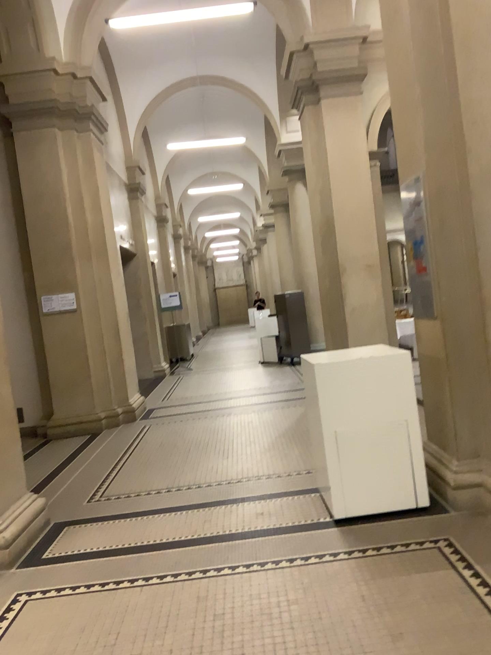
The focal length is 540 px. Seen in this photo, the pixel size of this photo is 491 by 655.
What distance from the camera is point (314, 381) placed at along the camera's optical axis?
11.2ft

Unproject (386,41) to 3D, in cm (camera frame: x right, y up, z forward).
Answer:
(96, 195, 373)

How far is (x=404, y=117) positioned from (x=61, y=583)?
3.44m

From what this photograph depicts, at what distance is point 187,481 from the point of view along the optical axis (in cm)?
444

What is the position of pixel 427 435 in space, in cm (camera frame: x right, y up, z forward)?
(122, -74, 369)

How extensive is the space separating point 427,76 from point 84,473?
4142 millimetres

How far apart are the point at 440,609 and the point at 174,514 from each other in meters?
1.97

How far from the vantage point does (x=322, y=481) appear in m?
3.82

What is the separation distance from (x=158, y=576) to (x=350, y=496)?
123cm

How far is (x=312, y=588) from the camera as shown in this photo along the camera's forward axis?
2637mm

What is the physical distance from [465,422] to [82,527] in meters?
2.64

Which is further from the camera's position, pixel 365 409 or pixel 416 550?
pixel 365 409

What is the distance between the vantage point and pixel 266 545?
3160 millimetres

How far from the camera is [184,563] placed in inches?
121

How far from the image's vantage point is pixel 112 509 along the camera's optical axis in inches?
159

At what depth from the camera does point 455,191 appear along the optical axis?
129 inches

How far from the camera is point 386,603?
2.44m

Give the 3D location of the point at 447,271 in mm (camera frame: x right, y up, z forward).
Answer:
(1240, 335, 3357)

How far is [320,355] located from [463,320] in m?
0.89
